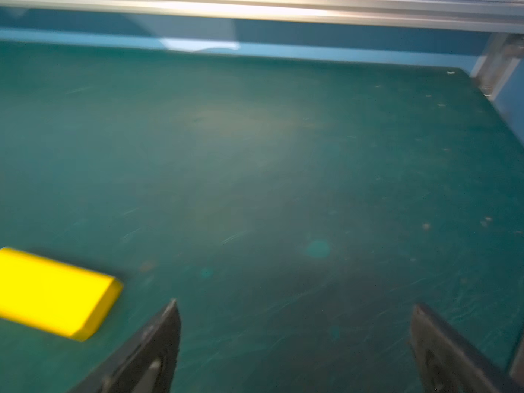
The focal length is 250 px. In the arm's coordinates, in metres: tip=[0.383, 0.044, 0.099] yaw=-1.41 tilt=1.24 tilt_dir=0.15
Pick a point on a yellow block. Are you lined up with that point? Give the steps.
Yellow block: at (48, 295)
Going straight down, the gripper lands at: (285, 372)
Gap right in the picture: about -0.158 m
Gap up in the picture: about 0.034 m
Picture right, in the arm's axes = (cos(yaw), sin(yaw)) = (cos(-1.41), sin(-1.41)) = (0.160, -0.987)
Picture up, in the arm's axes = (-sin(yaw), cos(yaw)) = (0.987, 0.160)
Move = gap right * picture right + gap up * picture up = -0.158 * (0.160, -0.987) + 0.034 * (0.987, 0.160) = (0.008, 0.161) m
Target = tip + move = (0.383, 0.044) + (0.008, 0.161) = (0.391, 0.205) m
Distance to move = sqrt(0.008^2 + 0.161^2) = 0.161 m
Lined up (within 0.02 m)? 0.161 >= 0.02, so no
